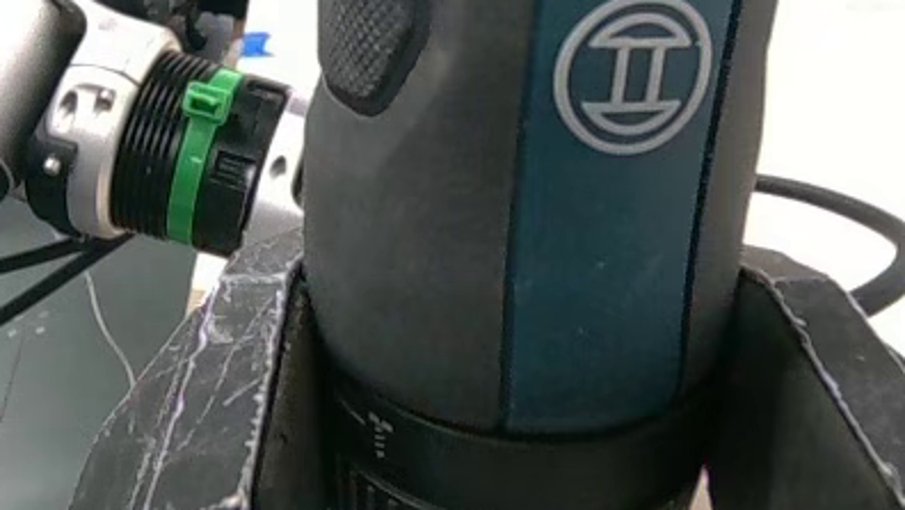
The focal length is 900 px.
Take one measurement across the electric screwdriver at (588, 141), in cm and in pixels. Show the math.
Physical span ≈ 3.4 cm
Edges: (307, 131), (757, 148)
Span in the image = √((757 - 307)² + (148 - 131)²) = 450 px
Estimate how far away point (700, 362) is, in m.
0.074
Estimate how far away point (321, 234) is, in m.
0.071
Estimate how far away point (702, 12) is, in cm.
6.1
